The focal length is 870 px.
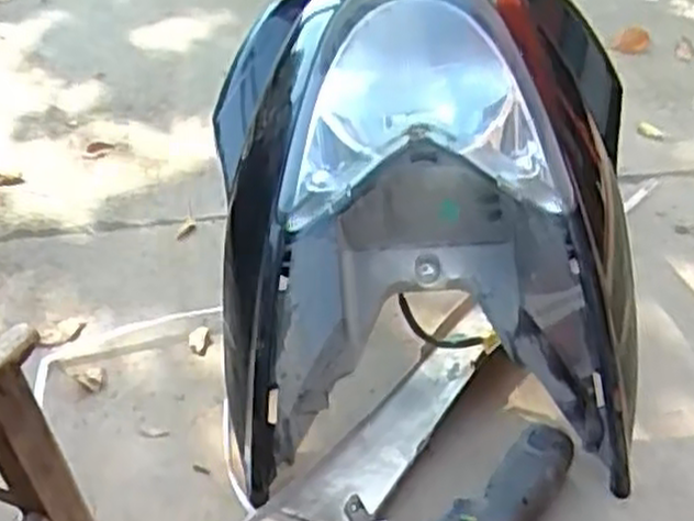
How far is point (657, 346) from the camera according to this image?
907mm

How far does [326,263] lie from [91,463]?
1.041 ft

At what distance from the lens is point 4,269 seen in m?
1.15

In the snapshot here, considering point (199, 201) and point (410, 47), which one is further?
point (199, 201)

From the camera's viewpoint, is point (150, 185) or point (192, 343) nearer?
point (192, 343)

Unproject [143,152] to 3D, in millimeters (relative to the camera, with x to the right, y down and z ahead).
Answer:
(-330, -175, 1409)

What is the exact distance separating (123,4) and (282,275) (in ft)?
4.88

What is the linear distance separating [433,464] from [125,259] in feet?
1.71

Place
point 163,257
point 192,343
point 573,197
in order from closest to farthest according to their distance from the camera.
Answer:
point 573,197, point 192,343, point 163,257

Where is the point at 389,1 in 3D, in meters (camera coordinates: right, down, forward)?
(0.036, -0.219, 0.750)

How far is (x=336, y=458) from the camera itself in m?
0.82

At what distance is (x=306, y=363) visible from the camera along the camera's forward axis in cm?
75.4

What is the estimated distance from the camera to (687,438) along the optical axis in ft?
2.69

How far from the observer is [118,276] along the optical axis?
1.11 meters

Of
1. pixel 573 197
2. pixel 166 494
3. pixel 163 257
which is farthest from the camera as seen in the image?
pixel 163 257

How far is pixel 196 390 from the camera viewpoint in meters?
0.93

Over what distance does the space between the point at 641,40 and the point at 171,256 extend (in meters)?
0.74

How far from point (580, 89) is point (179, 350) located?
554 mm

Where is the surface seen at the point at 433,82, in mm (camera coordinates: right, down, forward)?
(85, -174, 867)

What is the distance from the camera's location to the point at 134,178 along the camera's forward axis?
1.29 m

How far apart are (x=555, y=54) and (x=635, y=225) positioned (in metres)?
0.22

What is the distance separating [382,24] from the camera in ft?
2.58
